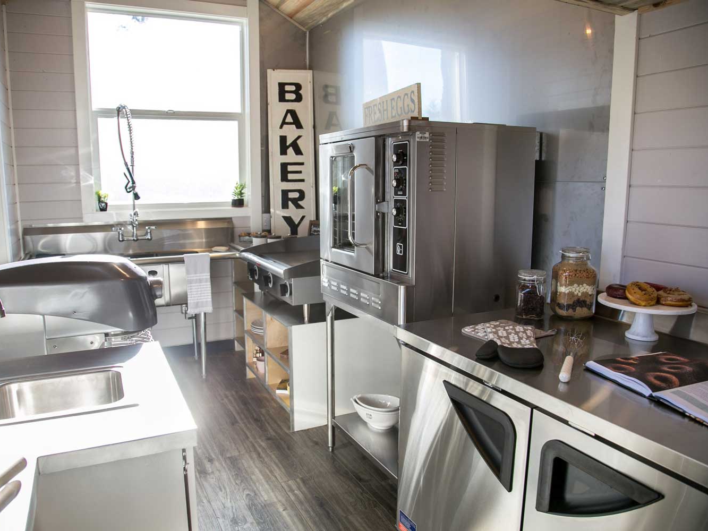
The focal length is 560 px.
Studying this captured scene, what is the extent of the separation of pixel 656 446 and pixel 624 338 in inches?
29.5

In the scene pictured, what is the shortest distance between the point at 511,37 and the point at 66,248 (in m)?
3.33

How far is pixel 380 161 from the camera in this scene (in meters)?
2.23

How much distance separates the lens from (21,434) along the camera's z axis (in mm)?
1161

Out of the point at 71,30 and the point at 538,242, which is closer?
the point at 538,242

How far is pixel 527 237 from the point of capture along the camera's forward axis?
234cm

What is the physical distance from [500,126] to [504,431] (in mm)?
1217

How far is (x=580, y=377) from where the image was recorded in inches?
57.6

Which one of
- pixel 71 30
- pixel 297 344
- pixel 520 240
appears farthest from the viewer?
pixel 71 30

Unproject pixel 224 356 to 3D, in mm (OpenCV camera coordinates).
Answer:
(-1037, 731, 4463)

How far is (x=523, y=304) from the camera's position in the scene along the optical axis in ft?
6.62

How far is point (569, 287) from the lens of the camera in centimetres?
196

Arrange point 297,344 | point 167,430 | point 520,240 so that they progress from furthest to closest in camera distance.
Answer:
point 297,344, point 520,240, point 167,430

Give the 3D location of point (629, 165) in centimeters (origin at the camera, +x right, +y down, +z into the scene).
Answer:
(96, -35, 198)

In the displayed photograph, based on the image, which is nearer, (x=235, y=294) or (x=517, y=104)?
(x=517, y=104)

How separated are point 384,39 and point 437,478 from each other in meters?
2.64

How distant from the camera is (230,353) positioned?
4.55 metres

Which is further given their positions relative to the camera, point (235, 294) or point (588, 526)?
point (235, 294)

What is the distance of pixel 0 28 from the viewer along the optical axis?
11.9ft

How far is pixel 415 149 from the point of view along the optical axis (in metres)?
2.03

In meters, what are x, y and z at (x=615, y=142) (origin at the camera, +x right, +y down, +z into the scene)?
(0.93, -0.44, 2.01)

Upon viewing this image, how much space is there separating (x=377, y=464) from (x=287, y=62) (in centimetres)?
340

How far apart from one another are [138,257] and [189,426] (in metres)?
3.12
